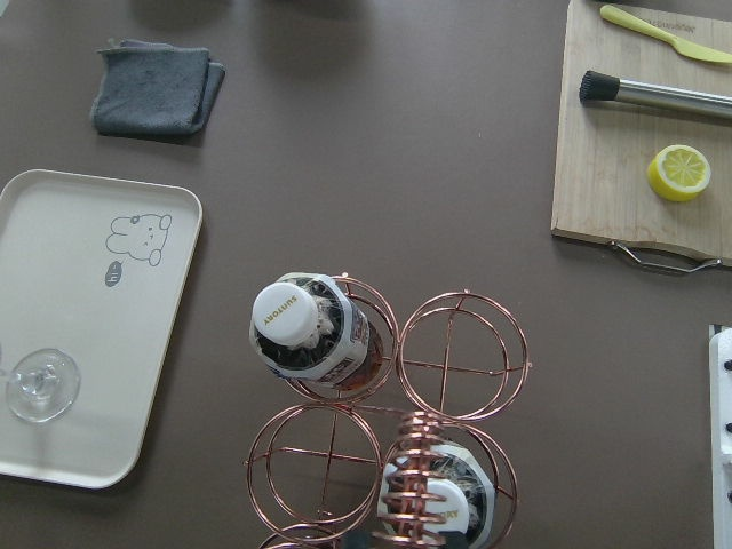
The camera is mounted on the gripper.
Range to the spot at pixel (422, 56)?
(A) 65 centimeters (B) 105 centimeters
A
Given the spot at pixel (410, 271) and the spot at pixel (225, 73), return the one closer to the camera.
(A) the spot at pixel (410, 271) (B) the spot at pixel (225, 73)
A
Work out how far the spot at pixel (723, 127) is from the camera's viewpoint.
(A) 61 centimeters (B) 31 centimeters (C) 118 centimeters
A
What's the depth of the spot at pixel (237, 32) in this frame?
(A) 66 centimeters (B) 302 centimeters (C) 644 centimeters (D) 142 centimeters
A
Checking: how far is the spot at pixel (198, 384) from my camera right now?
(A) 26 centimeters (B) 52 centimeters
B
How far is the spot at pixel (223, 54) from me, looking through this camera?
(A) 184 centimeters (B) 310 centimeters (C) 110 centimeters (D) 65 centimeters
D
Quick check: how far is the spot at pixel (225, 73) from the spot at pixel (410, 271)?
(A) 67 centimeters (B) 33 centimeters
B
